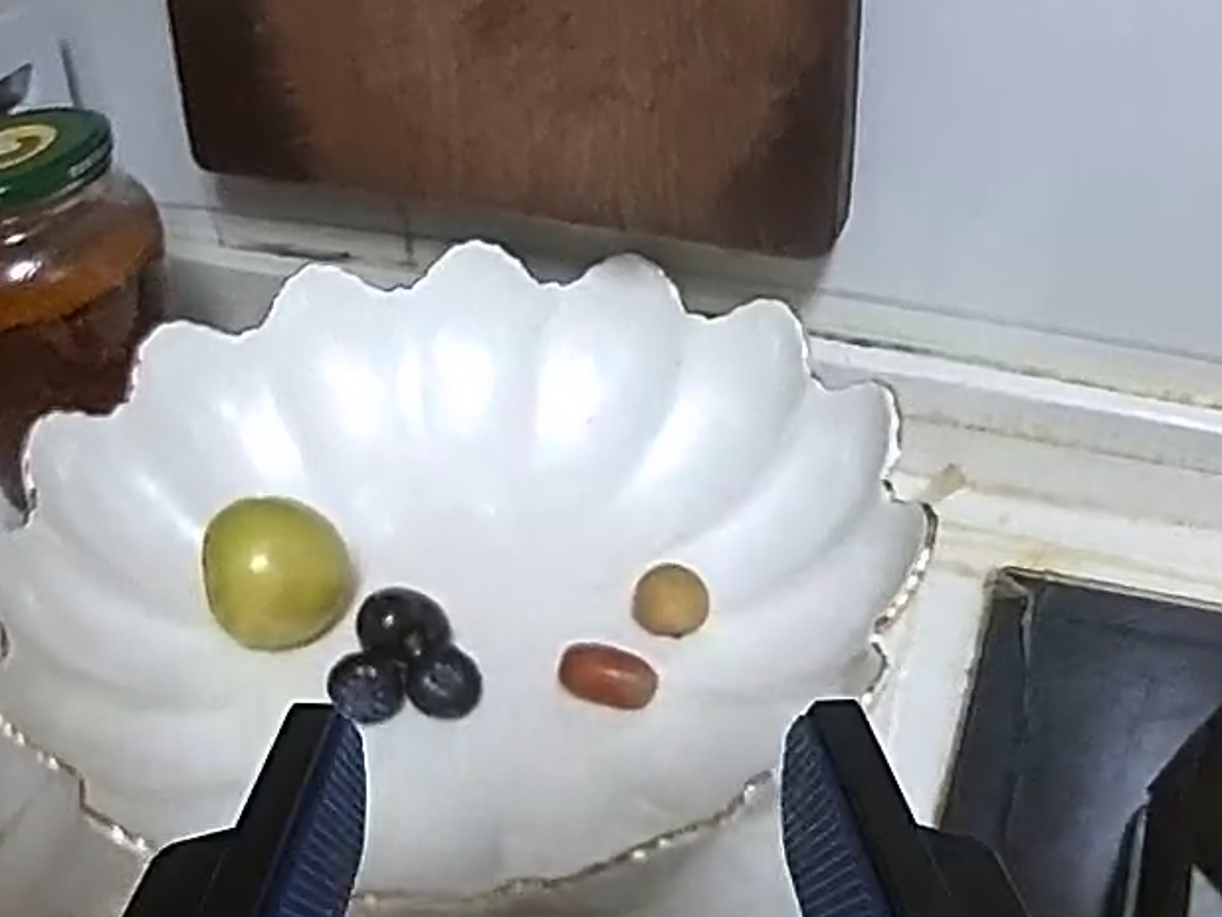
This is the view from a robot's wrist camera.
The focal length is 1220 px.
Q1. what's the camera-frame offset from the green fruit at x=274, y=557 to the jar at x=32, y=262 (left/right, up/down, forward/back)?
[a] 0.10 m left, 0.10 m down, 0.03 m forward
[b] 0.10 m right, 0.10 m up, 0.03 m forward
[c] 0.10 m right, 0.10 m down, 0.03 m forward
[d] 0.10 m left, 0.10 m up, 0.03 m forward
A1. d

Q2. Can you confirm whether the green fruit at x=274, y=557 is wider than 0.09 m?
[a] Yes
[b] No
A2. b

